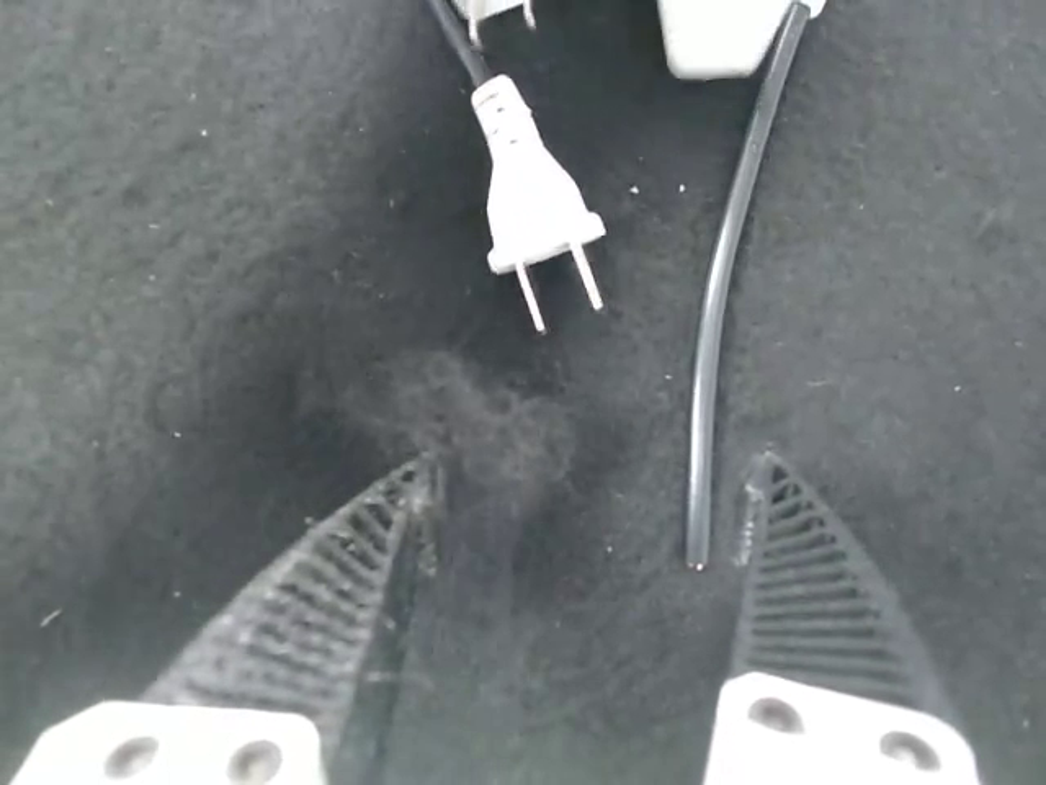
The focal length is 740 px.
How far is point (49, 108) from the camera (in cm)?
16.5
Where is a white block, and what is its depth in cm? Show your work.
Pixel: (719, 33)
Opposite edges: (664, 40), (772, 40)
Size in the image = 772 - 664 = 108 px
Actual size ≈ 2.4 cm
Depth = focal length * actual size / size in the image = 740 * 2.4 / 108 = 16.4 cm
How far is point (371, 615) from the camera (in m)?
0.094
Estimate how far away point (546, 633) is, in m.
0.151
